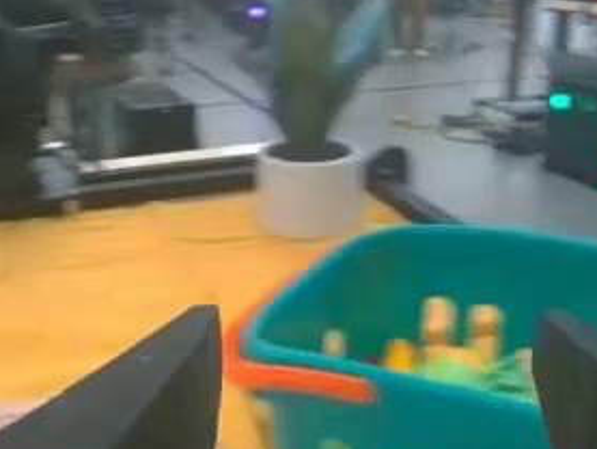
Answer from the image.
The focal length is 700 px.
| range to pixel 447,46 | 4674 millimeters. |
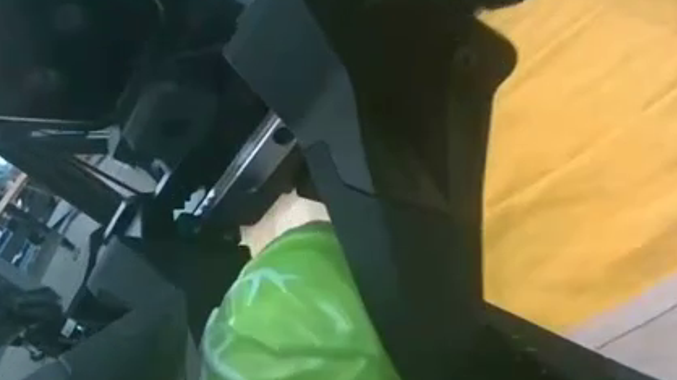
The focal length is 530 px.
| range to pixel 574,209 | 294 millimeters. |
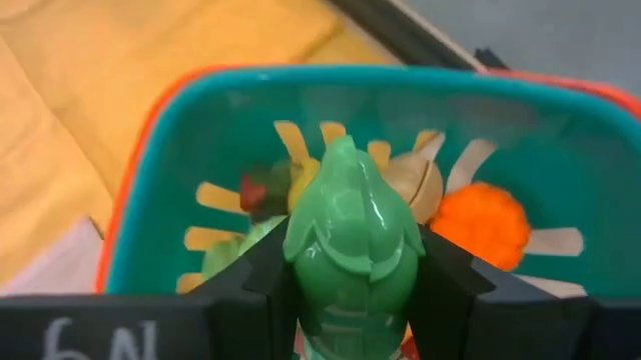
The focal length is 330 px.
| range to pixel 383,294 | 74 millimeters. |
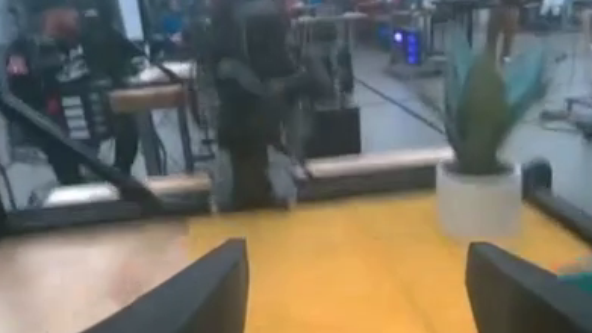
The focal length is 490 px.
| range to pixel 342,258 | 548 millimeters. |
